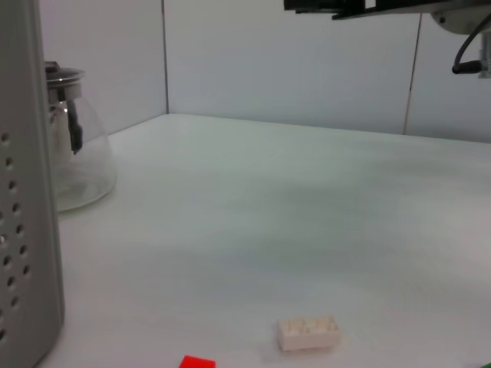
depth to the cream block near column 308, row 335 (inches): 9.9
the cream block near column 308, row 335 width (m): 0.017
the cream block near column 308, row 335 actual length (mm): 34
